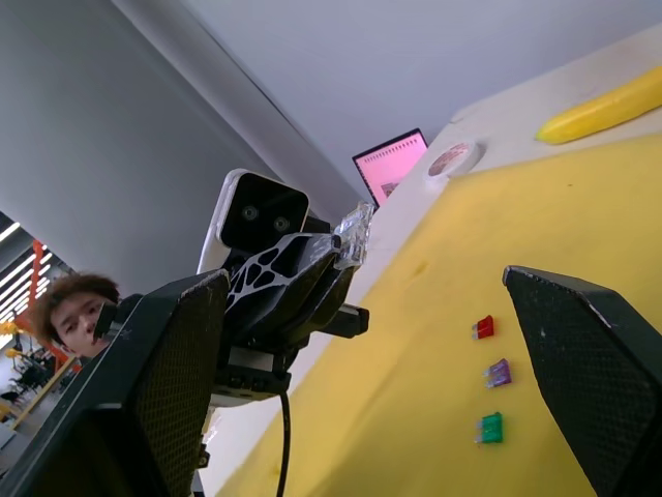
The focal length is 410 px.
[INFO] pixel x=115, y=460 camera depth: 5.8 centimeters.
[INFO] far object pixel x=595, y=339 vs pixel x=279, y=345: Pixel x=279, y=345.
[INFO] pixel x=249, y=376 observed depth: 16.5 centimeters.
